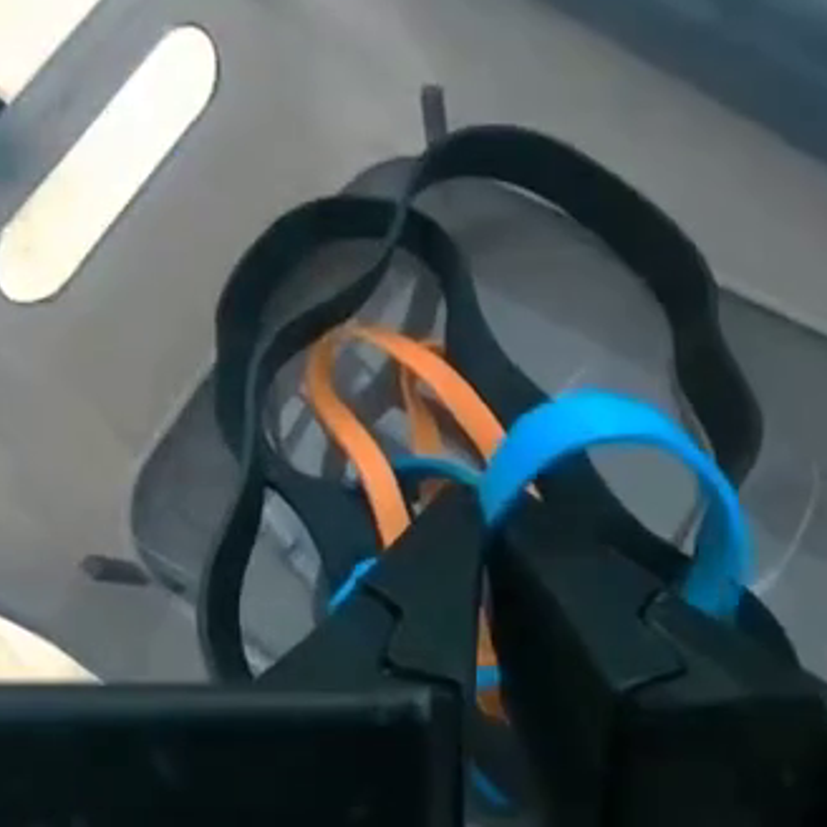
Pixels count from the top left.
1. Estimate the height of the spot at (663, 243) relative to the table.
19 mm
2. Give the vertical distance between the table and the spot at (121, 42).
74 mm
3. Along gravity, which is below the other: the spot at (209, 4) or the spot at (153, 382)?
the spot at (153, 382)
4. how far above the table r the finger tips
62 mm
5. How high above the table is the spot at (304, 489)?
27 mm
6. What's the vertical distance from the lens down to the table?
171 mm
